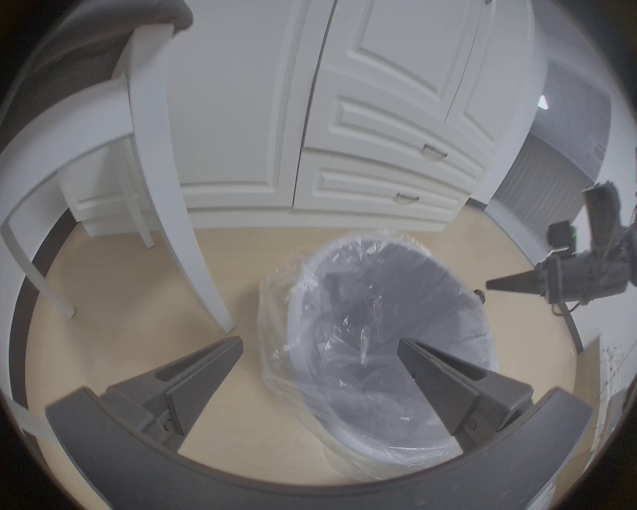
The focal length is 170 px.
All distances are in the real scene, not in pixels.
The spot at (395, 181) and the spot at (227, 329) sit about 60.9 cm from each other.
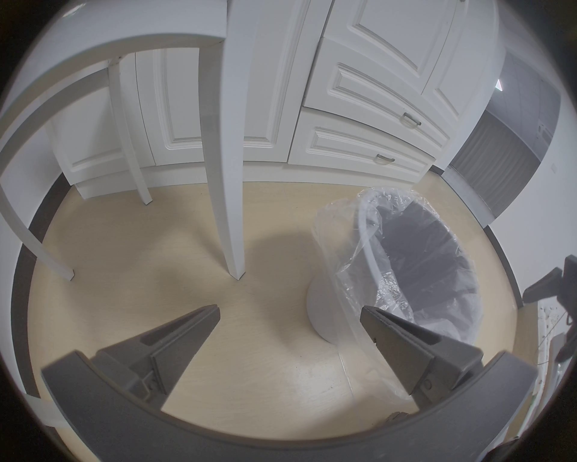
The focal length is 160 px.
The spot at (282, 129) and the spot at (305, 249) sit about 33.4 cm from each other.
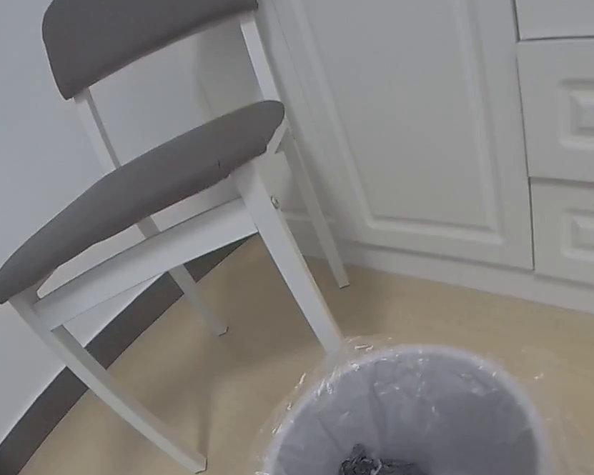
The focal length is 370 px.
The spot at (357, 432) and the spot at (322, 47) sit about 58.0 cm from each other.
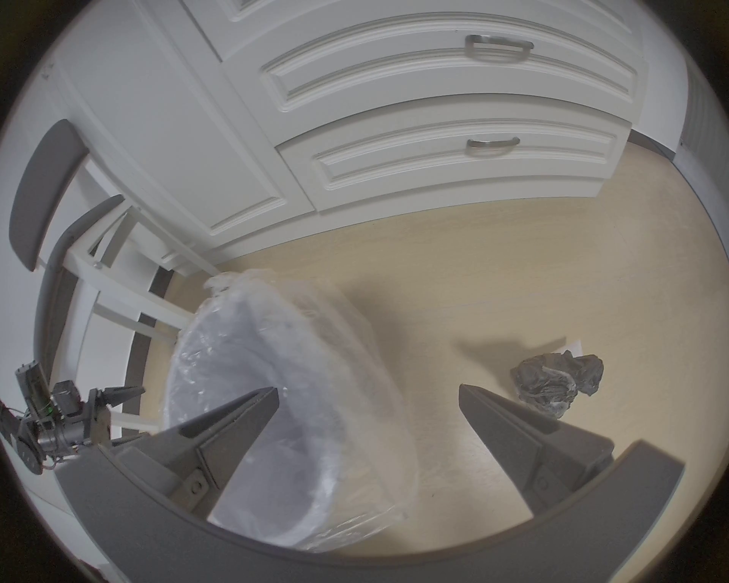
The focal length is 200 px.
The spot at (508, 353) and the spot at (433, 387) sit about 14.0 cm from each other.
